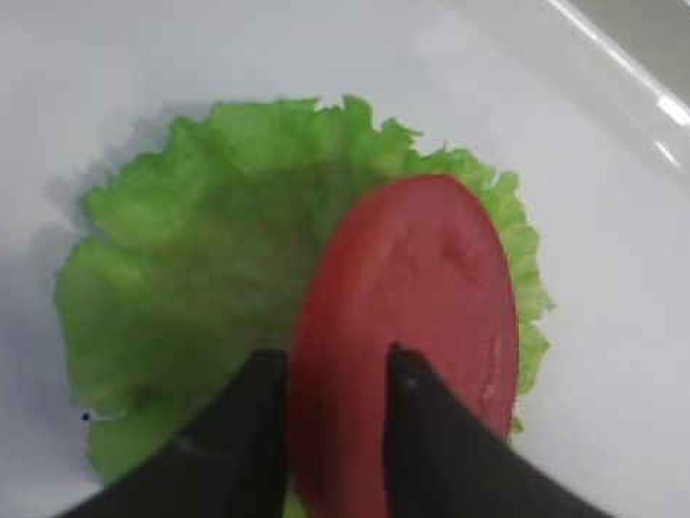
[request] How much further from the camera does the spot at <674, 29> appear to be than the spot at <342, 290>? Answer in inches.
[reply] 2.6
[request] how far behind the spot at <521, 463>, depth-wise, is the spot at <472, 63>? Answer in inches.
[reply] 4.7
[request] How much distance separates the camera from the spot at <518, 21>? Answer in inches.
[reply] 8.0
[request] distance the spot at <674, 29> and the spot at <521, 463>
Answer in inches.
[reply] 6.1
